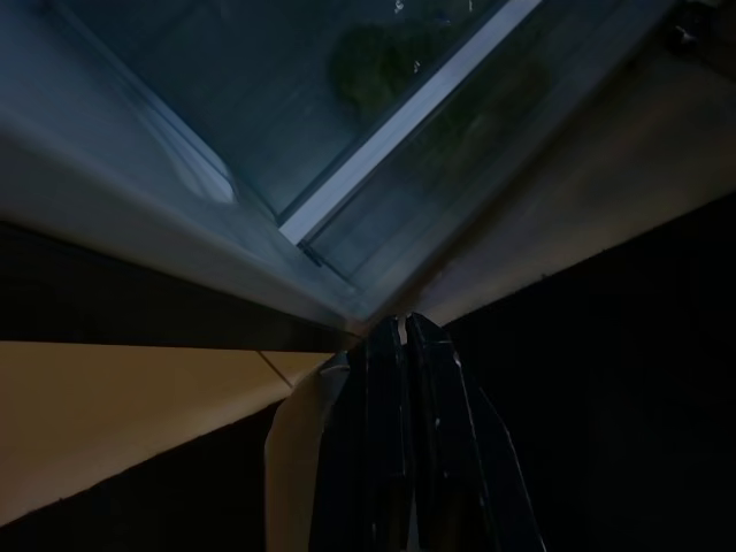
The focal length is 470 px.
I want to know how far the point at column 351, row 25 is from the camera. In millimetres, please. roughly 412 mm
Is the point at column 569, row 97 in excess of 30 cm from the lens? yep
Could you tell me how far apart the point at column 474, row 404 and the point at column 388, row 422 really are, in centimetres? roughly 1.5 cm
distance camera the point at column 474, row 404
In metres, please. roughly 0.076 m
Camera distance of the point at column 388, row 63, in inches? roughly 15.8 in
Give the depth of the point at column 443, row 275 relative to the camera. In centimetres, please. roughly 49.9 cm
